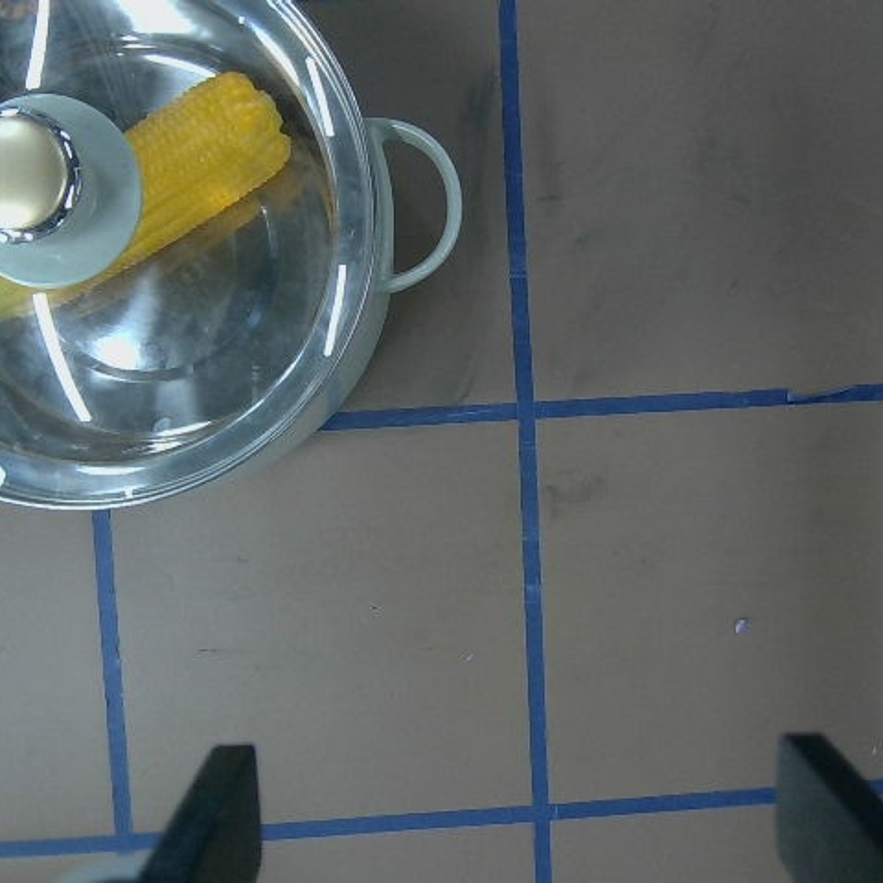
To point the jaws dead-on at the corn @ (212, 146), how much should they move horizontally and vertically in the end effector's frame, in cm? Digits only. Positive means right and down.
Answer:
(-11.9, -17.1)
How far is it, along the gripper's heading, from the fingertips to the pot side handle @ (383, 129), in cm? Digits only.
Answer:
21.6
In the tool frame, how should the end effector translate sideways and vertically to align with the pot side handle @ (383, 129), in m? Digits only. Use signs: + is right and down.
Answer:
(-0.040, -0.171)
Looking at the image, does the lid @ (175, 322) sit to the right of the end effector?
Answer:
No
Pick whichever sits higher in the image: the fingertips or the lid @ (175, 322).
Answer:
The lid @ (175, 322)
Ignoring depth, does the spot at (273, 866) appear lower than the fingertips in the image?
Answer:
Yes
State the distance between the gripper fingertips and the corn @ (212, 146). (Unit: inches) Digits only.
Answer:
12.6
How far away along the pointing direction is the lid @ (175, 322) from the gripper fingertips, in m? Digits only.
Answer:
0.269
